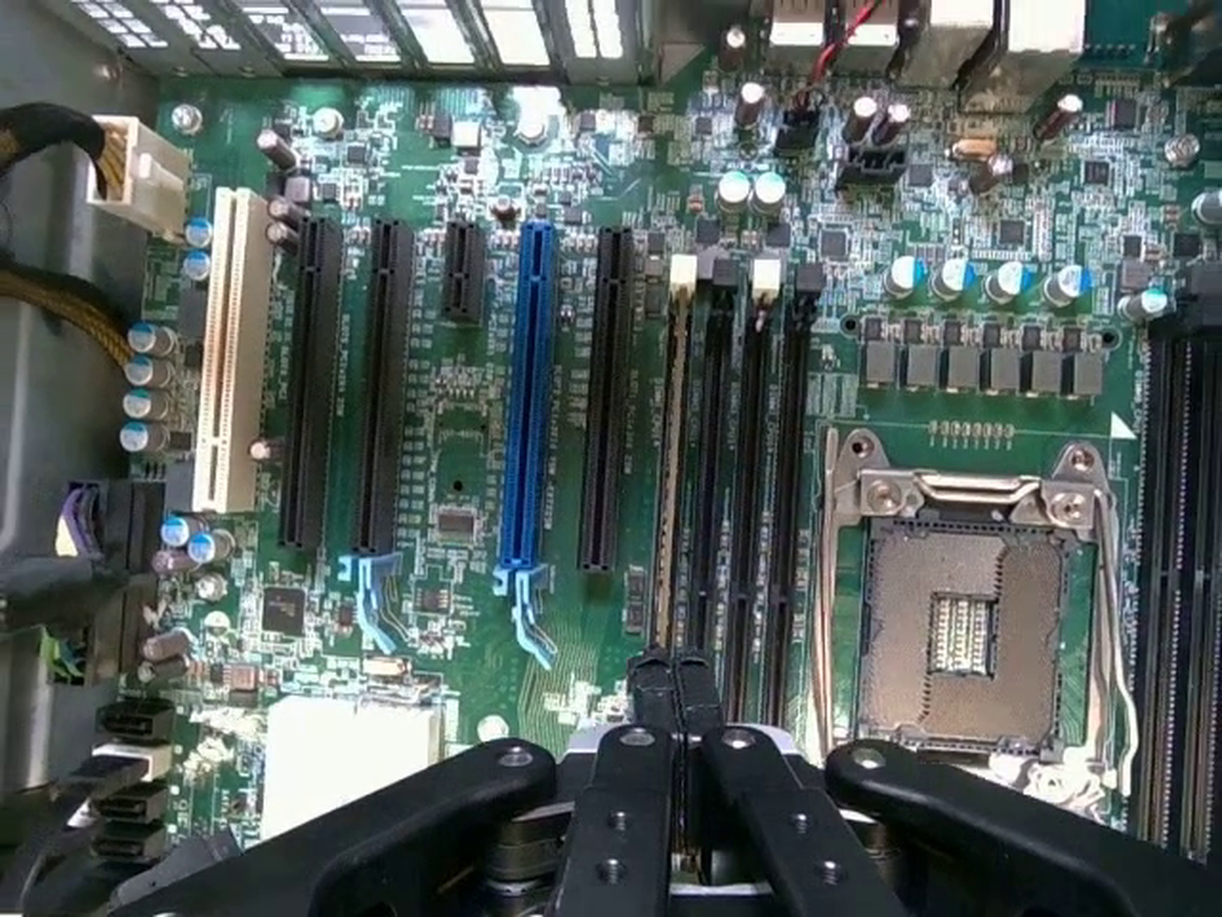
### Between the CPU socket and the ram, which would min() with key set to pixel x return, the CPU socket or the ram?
the ram

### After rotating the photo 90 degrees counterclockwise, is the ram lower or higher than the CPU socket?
lower

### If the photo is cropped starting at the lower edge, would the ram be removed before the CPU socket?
no

